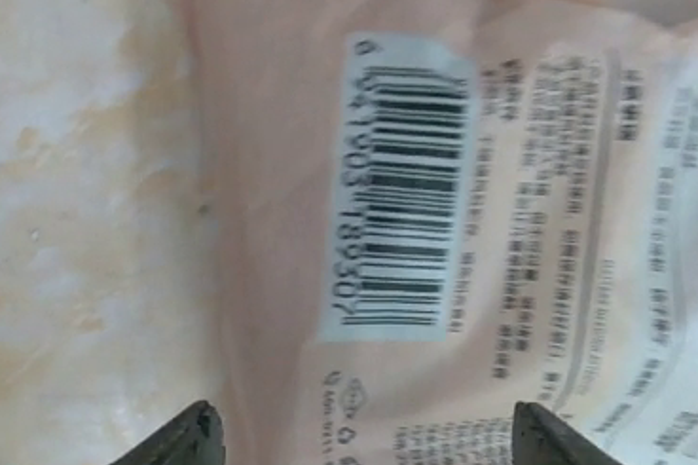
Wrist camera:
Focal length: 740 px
### From the wrist camera view, how far is the bag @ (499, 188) from the fingertips?
about 6.6 cm

